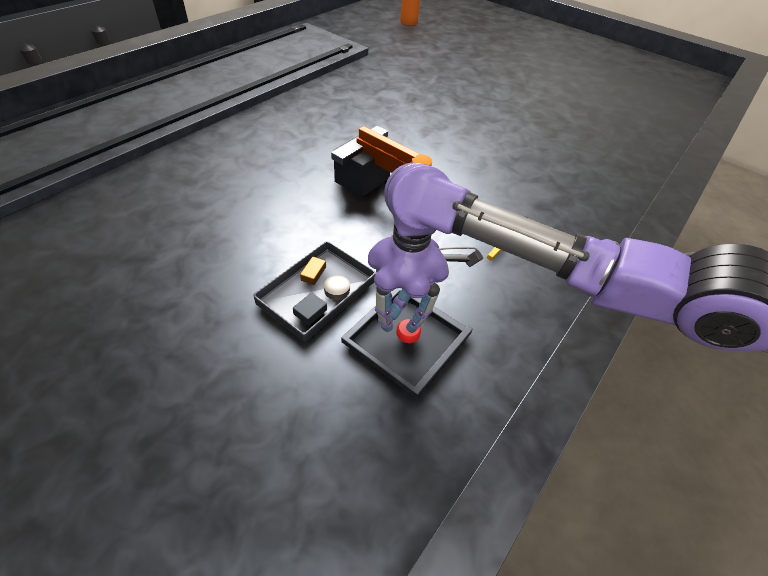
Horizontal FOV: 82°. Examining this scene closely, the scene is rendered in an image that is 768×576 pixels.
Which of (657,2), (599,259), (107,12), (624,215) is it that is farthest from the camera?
(657,2)

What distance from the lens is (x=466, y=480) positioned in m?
0.72

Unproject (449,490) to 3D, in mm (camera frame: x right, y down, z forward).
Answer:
(105, 323, 710)

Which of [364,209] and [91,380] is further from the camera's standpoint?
[364,209]

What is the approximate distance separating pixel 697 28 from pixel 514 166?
7.955 feet

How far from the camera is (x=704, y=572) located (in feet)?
4.63

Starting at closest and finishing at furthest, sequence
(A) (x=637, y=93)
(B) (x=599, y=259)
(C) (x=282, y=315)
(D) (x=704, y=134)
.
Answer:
(B) (x=599, y=259)
(C) (x=282, y=315)
(D) (x=704, y=134)
(A) (x=637, y=93)

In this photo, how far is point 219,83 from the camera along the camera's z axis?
4.814 ft

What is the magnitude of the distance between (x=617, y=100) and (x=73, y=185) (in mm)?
1776

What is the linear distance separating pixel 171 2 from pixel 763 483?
3.32 m

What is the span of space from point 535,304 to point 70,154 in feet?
4.04

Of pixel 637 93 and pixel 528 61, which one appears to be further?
pixel 528 61

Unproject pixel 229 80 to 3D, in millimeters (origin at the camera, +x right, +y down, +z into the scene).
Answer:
(-515, -692, 1485)

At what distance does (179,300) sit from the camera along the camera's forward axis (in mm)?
920

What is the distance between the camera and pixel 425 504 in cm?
69.5

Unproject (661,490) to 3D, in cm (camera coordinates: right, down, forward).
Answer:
(97.8, 71.4, 157.0)

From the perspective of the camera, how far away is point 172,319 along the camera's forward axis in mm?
888

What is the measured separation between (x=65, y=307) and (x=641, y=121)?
1.77 m

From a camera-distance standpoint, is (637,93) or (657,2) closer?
(637,93)

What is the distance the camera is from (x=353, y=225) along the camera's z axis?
110.3cm

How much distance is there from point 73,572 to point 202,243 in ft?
2.12

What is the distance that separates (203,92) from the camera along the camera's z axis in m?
1.42

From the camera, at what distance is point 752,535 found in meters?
1.49
